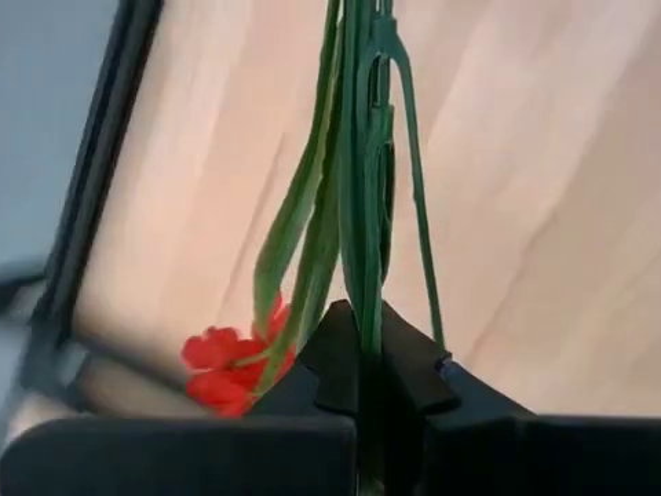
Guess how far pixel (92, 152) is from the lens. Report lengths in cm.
32.5 cm.
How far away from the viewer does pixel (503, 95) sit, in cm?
28.8 cm.
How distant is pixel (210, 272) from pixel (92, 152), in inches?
4.8 in.
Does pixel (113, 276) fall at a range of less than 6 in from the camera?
No.
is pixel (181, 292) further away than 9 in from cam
Yes.
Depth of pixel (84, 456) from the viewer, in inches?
1.4 in.
